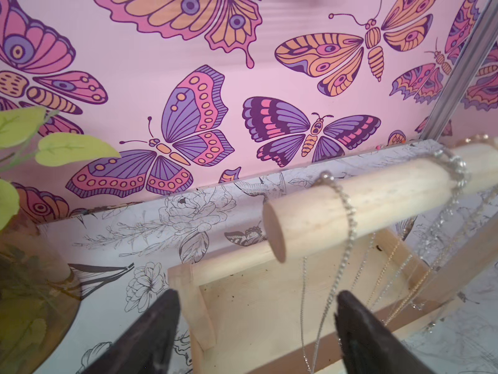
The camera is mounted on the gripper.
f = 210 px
Which side should I shove the amber vase at x=24, y=285 from, right or left, so it slides out of the frame across the more distant side edge?
left
If the goal is to get the amber vase at x=24, y=285 farther from the photo's vertical midline, should I tap its left or right side?
right
